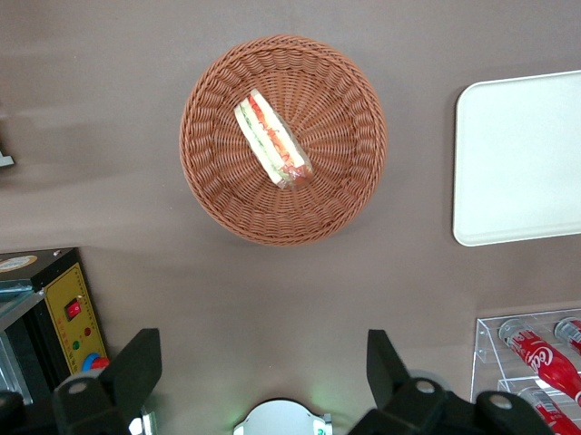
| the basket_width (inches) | 11.4 |
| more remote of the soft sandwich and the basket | basket |
